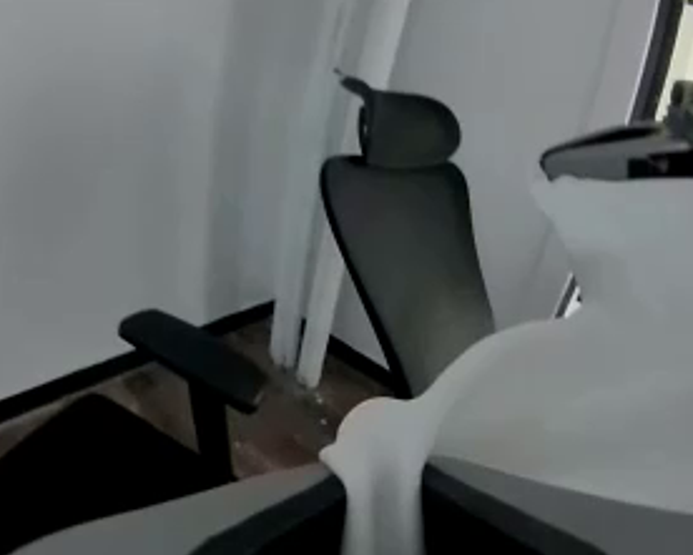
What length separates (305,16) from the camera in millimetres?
1259

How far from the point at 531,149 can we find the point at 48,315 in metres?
1.494

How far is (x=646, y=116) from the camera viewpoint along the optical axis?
0.933 meters

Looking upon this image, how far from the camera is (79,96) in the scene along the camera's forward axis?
2.793 ft

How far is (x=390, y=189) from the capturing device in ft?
2.170

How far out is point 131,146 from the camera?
1.029 metres

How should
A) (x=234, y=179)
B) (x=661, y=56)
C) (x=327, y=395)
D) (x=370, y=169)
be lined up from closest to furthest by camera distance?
(x=370, y=169), (x=661, y=56), (x=234, y=179), (x=327, y=395)

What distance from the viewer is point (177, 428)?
1344 millimetres

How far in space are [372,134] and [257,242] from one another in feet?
3.565

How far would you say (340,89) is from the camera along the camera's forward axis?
1029 mm

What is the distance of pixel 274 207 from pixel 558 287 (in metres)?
1.135

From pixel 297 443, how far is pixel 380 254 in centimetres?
102.3

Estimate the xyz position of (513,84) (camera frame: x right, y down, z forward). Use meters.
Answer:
(0.456, -0.541, 0.921)

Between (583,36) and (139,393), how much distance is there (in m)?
1.943

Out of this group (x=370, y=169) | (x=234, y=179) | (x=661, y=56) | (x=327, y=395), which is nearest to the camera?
(x=370, y=169)

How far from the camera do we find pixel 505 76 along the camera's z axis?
928 millimetres

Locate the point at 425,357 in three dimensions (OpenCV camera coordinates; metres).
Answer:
(0.136, 0.141, 0.640)

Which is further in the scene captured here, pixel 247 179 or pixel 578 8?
pixel 247 179

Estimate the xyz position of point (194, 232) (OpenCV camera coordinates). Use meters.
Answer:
(-0.550, -0.161, 1.330)

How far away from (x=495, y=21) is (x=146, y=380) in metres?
1.814

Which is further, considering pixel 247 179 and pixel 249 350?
pixel 249 350

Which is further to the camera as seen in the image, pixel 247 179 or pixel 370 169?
pixel 247 179

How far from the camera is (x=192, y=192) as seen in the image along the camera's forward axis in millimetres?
1255
